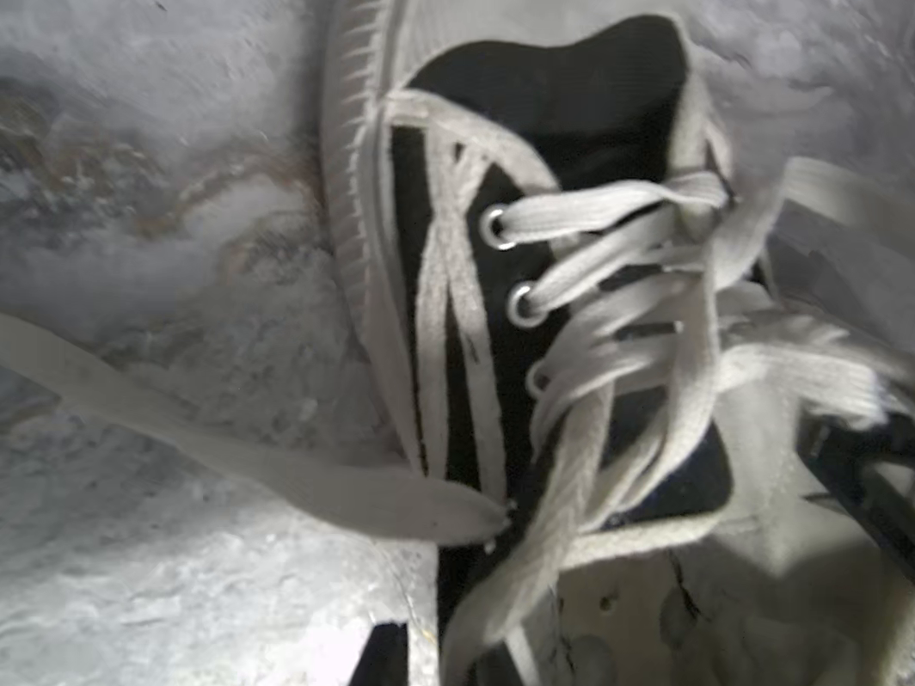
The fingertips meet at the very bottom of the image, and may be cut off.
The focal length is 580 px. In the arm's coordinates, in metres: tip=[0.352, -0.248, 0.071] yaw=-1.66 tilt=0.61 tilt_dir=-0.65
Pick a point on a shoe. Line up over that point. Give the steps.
Shoe: at (519, 292)
Where the gripper would land: (360, 552)
Offset right in the image ≈ 0.029 m
Offset up in the image ≈ 0.061 m
Image right, in the arm's axes = (cos(yaw), sin(yaw)) = (cos(-1.66), sin(-1.66)) = (-0.089, -0.996)
Image up, in the arm's axes = (-sin(yaw), cos(yaw)) = (0.996, -0.089)
Move = offset right × image right + offset up × image up = 0.029 × (-0.089, -0.996) + 0.061 × (0.996, -0.089) = (0.058, -0.034) m
New position = tip + move = (0.352, -0.248) + (0.058, -0.034) = (0.410, -0.282) m
Length of the move = √(0.058² + (-0.034)²) = 0.067 m
Lined up to begin with (within 0.02 m)? 0.067 ≥ 0.02, so no
